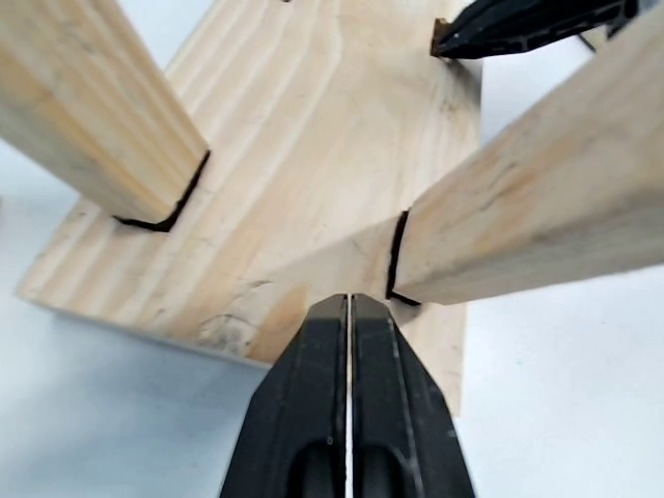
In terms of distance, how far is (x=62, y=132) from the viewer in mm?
74

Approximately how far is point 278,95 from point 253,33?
1.74 inches

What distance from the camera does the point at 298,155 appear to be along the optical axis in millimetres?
134

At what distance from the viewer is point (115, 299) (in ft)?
0.335

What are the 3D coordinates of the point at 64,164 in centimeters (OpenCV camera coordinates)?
(-7.4, -2.9, 8.4)

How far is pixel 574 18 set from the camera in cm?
14.3

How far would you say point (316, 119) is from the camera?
0.142 meters

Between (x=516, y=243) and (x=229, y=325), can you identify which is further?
(x=229, y=325)

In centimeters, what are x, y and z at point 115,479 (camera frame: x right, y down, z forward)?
(-7.2, 6.6, 10.0)

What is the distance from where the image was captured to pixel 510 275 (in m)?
0.078

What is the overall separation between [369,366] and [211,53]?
157 mm

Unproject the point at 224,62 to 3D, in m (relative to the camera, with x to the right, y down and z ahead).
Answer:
(-0.053, -0.095, 0.143)

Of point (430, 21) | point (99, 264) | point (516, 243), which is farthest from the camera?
point (430, 21)

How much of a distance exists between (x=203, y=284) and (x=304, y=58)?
0.405 ft

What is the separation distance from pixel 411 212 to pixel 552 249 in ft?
0.225

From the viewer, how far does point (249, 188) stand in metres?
0.124

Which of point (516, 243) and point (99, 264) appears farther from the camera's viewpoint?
point (99, 264)

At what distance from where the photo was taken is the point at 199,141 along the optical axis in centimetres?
11.9

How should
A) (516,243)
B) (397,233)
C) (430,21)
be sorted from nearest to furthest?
(516,243)
(397,233)
(430,21)

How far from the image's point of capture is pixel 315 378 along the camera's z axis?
63mm

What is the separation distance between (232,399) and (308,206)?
0.255ft

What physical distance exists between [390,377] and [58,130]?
0.307ft

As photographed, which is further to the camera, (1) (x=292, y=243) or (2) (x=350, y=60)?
(2) (x=350, y=60)
